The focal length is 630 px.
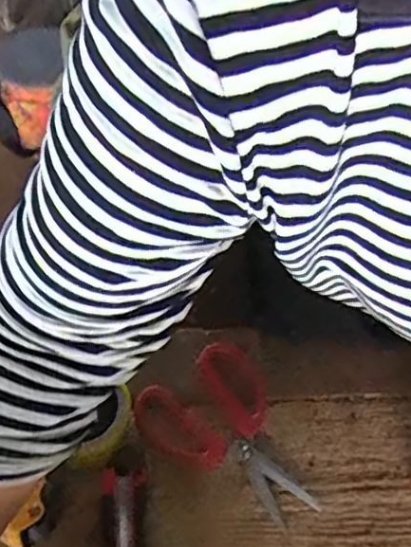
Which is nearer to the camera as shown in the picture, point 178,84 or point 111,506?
point 178,84

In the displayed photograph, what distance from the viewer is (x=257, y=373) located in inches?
25.98

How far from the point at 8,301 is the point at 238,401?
0.352 metres

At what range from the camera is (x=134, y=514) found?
57.1 cm

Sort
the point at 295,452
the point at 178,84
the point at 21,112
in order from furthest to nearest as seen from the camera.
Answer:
the point at 21,112
the point at 295,452
the point at 178,84

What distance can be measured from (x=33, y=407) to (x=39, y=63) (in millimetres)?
1469

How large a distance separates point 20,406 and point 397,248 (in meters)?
0.223

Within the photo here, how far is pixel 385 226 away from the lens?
0.955 ft

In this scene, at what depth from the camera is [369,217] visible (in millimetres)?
293

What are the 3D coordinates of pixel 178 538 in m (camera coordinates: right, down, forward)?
(-0.025, 0.236, 0.572)

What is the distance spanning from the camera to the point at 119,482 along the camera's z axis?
1.905 ft

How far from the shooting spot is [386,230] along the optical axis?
293 mm

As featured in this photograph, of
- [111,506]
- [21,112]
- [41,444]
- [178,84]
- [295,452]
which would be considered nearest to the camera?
[178,84]

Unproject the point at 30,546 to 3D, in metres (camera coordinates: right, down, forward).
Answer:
(-0.152, 0.237, 0.544)

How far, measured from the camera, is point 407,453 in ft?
2.105

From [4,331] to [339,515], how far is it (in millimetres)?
394

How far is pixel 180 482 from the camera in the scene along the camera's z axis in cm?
59.6

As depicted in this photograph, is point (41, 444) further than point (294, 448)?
No

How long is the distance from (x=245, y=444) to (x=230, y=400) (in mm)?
44

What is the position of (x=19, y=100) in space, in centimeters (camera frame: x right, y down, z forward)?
(-47.3, -43.9, 156.0)

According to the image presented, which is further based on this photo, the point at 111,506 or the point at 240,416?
the point at 240,416

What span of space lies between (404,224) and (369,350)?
1.539 feet

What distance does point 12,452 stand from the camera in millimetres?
369
